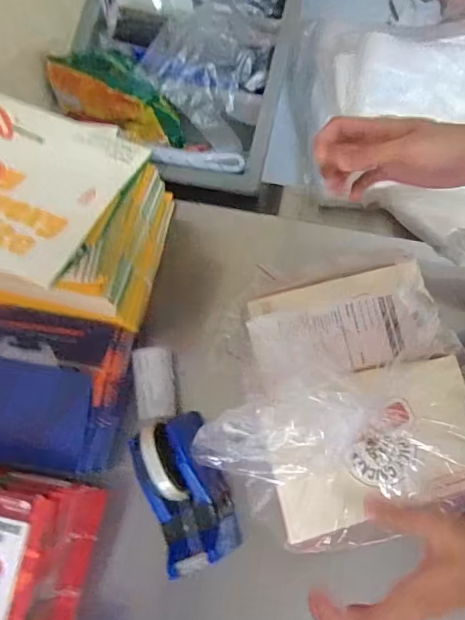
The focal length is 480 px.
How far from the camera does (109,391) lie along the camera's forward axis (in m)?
0.580

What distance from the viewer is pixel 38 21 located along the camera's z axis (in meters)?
0.653

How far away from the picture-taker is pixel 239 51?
25.42 inches

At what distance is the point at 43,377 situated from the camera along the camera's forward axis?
57.4cm

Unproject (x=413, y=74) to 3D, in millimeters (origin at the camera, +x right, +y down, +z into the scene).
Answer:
(254, -315, 619)

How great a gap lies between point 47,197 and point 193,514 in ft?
1.103

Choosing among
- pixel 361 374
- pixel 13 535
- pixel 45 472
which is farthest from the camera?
pixel 45 472

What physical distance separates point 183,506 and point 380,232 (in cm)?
40.0

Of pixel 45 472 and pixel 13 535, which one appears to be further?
pixel 45 472

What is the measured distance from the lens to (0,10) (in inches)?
24.28

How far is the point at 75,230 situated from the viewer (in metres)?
0.454

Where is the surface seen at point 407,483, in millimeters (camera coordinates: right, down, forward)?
(147, 143, 362)

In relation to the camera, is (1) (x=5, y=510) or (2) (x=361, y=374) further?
(1) (x=5, y=510)

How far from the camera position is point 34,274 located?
17.38 inches

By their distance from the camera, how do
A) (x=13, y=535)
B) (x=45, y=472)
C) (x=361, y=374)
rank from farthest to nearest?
(x=45, y=472) > (x=13, y=535) > (x=361, y=374)

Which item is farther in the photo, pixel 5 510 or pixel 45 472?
pixel 45 472

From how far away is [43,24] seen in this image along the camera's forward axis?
2.159 feet

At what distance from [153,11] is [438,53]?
0.392 metres

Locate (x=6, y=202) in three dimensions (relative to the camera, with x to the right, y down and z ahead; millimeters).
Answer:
(-177, -88, 468)

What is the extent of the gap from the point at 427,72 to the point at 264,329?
441 millimetres

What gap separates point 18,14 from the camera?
2.077 feet

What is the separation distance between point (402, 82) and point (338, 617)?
0.622m

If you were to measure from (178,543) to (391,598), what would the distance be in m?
0.253
